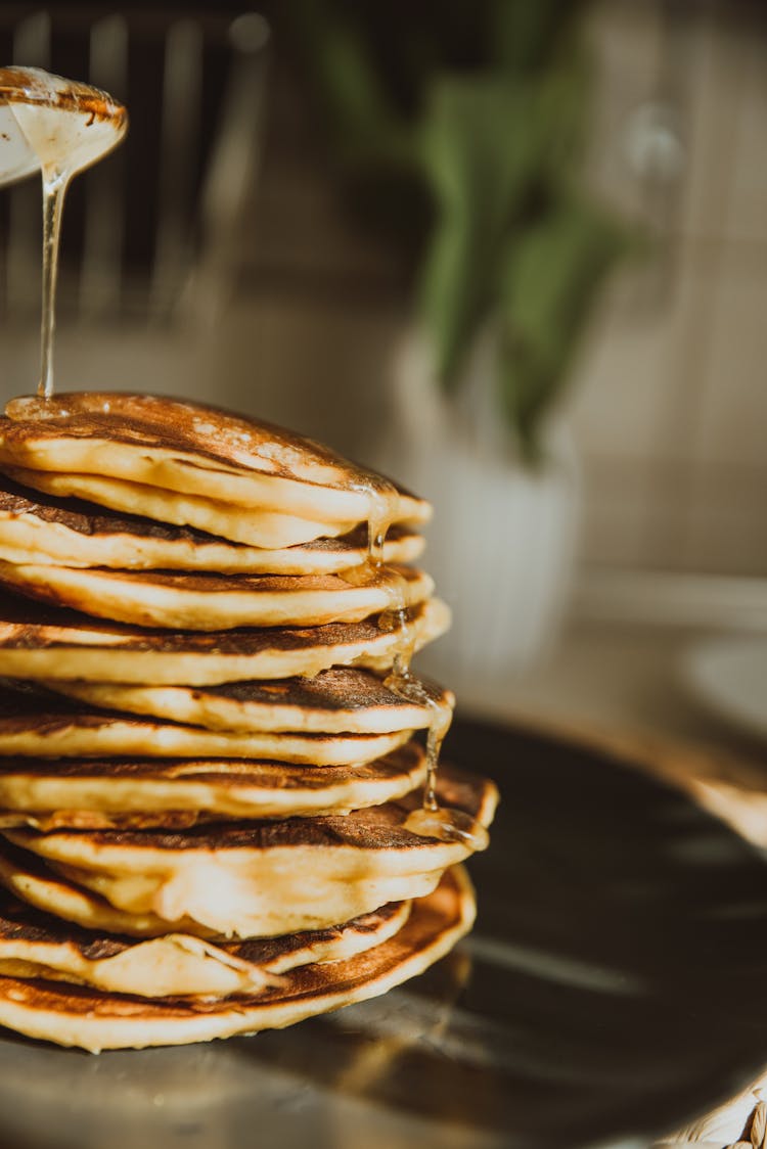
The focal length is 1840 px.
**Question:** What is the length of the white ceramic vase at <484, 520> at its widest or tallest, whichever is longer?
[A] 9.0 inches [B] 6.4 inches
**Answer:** B

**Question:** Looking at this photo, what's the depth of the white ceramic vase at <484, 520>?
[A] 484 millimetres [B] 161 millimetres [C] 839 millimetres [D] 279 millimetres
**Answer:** C

